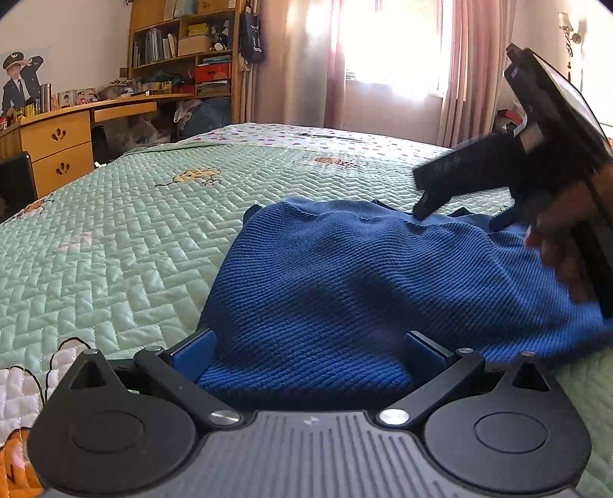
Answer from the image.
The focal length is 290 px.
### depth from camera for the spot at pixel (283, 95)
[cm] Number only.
198.2

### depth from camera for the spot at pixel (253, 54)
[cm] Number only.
176.4

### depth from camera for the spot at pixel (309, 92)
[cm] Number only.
202.2

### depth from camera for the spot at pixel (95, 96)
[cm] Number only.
141.6

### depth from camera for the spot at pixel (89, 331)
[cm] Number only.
14.6

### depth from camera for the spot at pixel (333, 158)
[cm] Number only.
68.8

